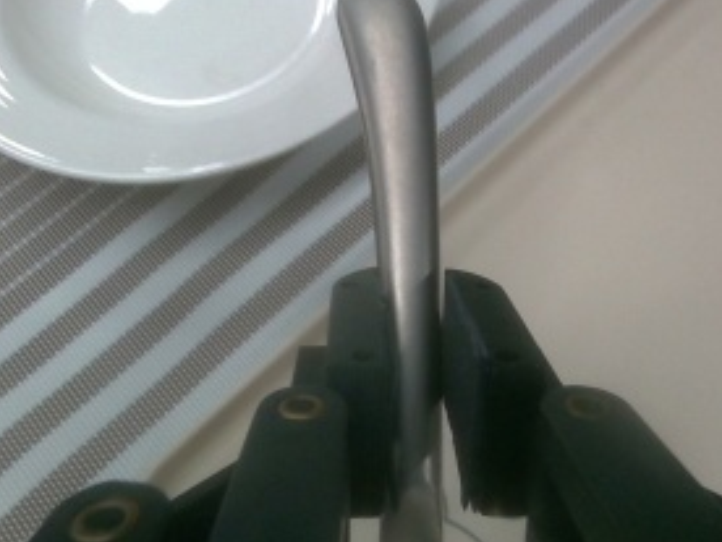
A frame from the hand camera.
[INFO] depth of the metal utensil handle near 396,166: 94 millimetres.
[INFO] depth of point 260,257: 213 millimetres.
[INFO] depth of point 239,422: 186 millimetres.
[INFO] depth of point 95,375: 198 millimetres.
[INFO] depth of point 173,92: 235 millimetres.
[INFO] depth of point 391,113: 96 millimetres.
